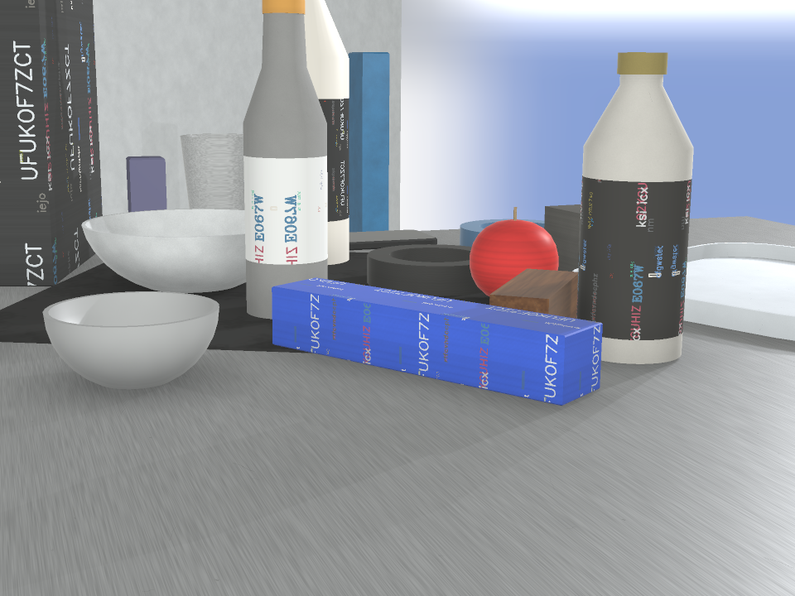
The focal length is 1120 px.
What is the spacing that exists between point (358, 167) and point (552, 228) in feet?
6.75

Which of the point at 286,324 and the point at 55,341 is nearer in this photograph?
the point at 55,341

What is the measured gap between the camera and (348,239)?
1.05m

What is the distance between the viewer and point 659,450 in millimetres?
538

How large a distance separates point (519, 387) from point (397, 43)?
5.46m

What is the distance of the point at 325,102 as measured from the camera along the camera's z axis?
99.6 cm

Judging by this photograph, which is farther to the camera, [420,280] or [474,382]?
[420,280]

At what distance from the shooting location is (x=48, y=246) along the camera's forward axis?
0.92m

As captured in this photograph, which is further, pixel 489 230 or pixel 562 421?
pixel 489 230

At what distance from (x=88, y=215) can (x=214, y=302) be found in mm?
441

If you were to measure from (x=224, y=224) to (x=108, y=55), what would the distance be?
10.697ft

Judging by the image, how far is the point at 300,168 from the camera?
0.78m

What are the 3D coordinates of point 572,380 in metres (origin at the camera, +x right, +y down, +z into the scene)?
(0.095, 0.045, 0.606)

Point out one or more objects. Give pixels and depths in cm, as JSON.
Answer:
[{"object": "bottle", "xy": [284, 164], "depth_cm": 78.1}]

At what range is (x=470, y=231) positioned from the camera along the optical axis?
108.3 cm

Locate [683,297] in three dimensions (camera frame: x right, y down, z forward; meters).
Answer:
(0.178, 0.000, 0.698)

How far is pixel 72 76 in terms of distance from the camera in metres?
0.99

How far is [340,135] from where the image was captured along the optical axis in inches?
39.92
